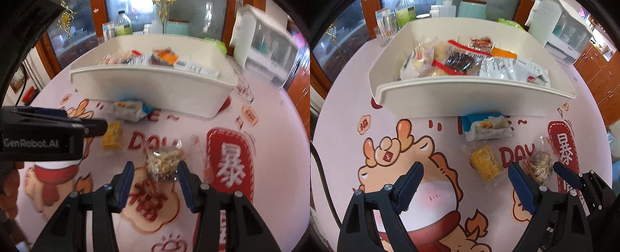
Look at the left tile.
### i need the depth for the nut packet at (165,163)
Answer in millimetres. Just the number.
125

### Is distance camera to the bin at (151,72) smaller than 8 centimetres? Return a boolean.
False

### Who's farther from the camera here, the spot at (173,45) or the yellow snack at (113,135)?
spot at (173,45)

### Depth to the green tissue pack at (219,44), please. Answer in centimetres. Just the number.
29.6

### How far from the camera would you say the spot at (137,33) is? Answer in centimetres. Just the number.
39.0

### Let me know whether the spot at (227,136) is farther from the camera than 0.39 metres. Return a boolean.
False

